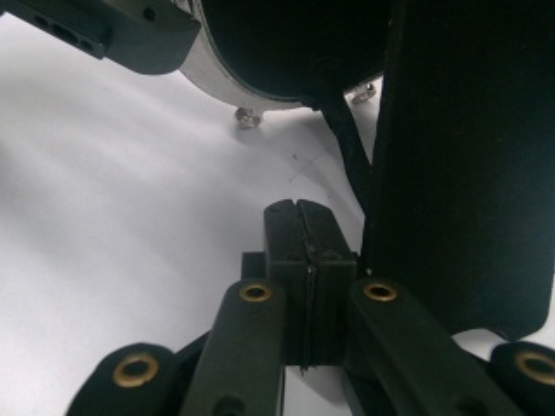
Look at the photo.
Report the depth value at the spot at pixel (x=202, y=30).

About 100 millimeters.

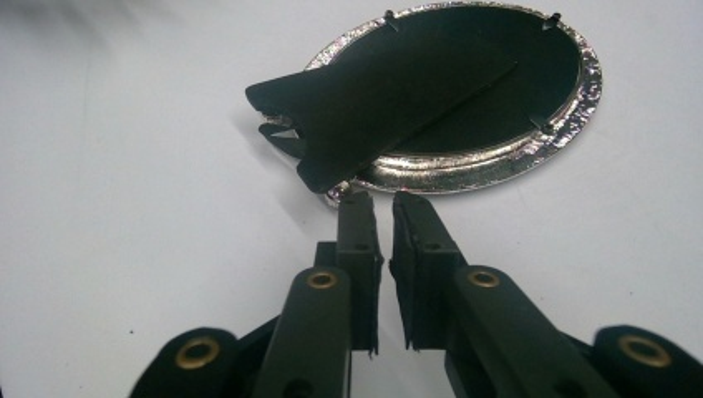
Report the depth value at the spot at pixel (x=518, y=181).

About 160 millimeters.

